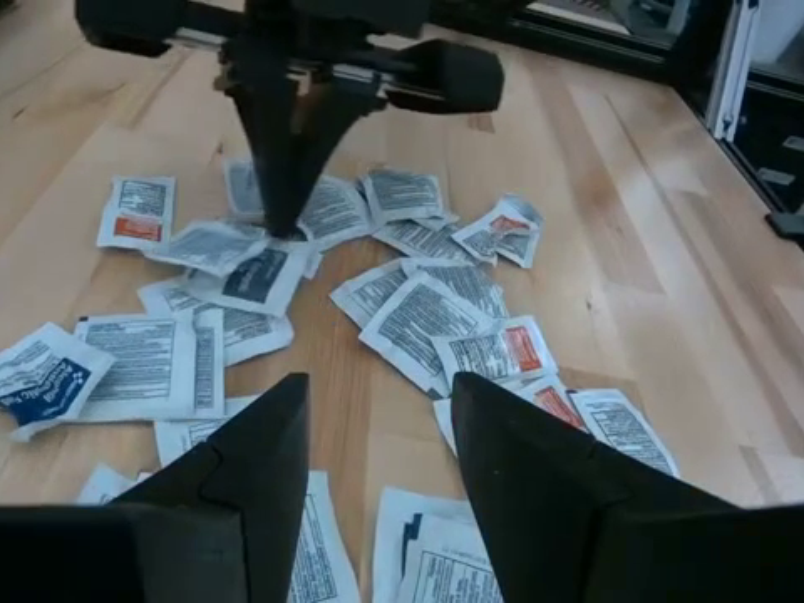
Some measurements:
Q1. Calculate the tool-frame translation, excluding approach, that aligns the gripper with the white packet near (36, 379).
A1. Left 121 millimeters and down 38 millimeters.

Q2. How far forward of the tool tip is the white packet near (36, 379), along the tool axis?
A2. ~81 millimeters.

